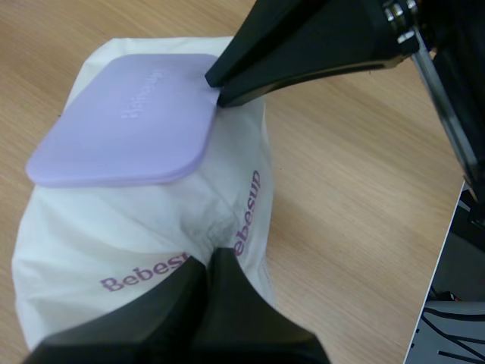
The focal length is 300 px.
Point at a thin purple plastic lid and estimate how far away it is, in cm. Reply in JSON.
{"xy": [135, 128], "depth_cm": 12.0}
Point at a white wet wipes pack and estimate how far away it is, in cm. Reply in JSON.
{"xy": [95, 246], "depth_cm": 11.1}
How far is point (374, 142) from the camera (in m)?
0.265
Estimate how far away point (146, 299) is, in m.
0.081
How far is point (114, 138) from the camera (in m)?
0.116
